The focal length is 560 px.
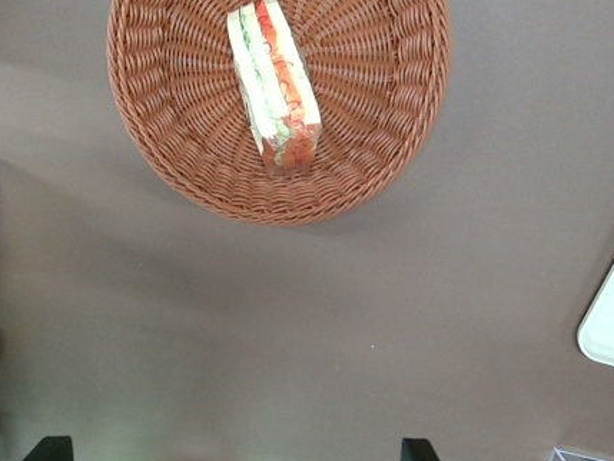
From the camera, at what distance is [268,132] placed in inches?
16.78

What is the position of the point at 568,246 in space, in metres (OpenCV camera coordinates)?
(0.271, 0.018, 0.586)

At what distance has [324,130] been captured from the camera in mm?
541

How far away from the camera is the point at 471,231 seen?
1.912 ft

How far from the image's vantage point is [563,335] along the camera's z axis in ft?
2.026

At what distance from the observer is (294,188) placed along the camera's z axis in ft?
1.788

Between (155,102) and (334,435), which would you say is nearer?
(155,102)

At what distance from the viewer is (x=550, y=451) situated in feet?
2.182

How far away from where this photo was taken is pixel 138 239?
593mm

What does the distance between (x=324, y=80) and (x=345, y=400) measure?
36.2 centimetres

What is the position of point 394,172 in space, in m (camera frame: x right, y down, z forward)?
(0.078, -0.052, 0.511)

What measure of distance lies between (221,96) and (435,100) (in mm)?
197

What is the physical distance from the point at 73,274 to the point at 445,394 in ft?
1.469

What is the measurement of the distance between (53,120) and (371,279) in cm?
36.7

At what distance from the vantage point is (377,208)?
22.71 inches

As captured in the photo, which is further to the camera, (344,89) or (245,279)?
(245,279)

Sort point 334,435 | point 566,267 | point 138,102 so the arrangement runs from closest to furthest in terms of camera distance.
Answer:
point 138,102
point 566,267
point 334,435

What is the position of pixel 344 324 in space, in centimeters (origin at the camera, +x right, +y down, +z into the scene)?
(4.1, 10.5, 61.8)

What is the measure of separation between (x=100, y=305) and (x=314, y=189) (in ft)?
0.927

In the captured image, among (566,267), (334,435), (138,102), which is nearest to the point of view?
(138,102)

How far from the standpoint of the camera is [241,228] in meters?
0.588

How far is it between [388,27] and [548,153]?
0.199 m

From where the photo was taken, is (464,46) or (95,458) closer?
(464,46)
